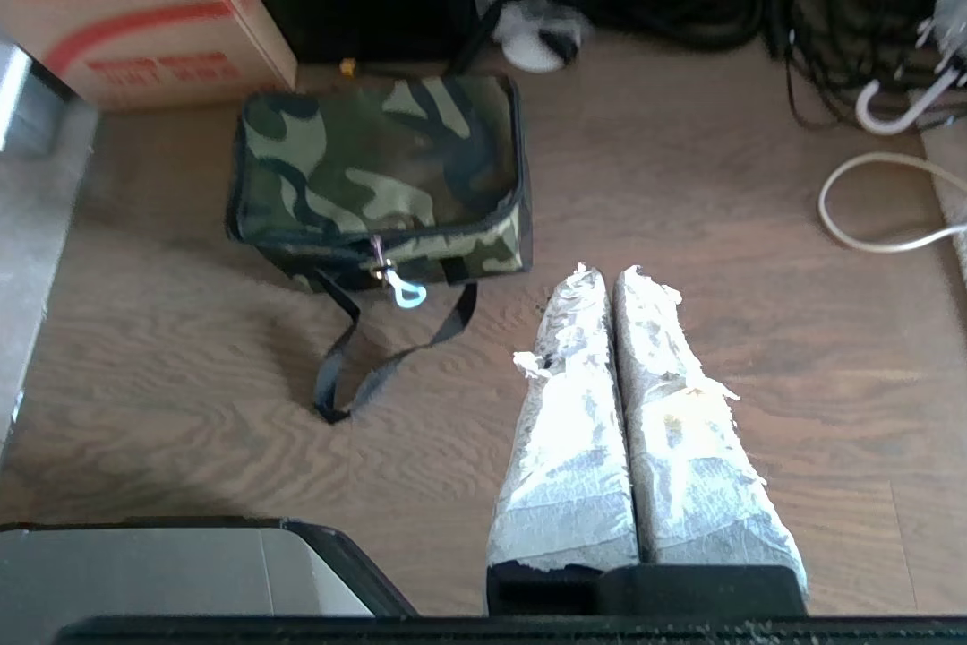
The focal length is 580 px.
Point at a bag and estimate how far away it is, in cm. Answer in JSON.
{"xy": [380, 202], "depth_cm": 60.7}
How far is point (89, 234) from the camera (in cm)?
81.0
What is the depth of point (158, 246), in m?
0.80
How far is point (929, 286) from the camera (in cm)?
70.5
